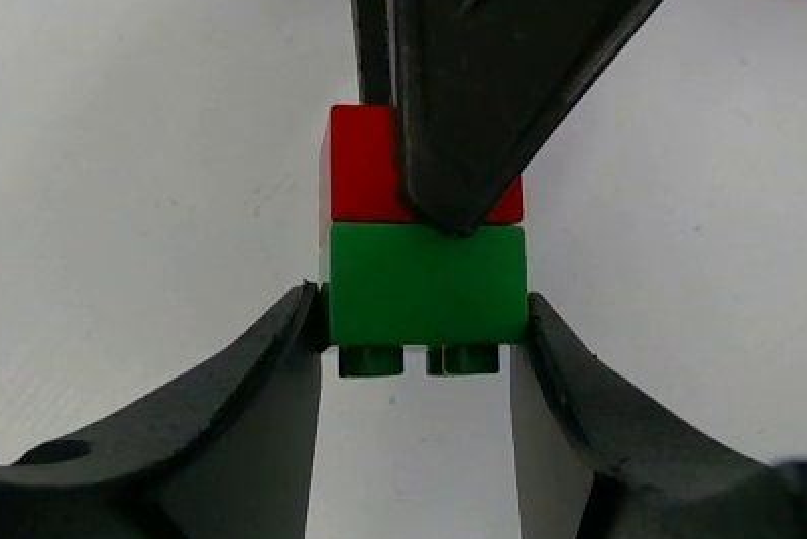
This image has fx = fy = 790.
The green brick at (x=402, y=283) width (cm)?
1.9 cm.
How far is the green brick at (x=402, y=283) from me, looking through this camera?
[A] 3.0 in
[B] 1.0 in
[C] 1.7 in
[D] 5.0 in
[D] 5.0 in
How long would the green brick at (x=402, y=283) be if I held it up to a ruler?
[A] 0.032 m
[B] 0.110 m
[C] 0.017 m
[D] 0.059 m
[A] 0.032 m
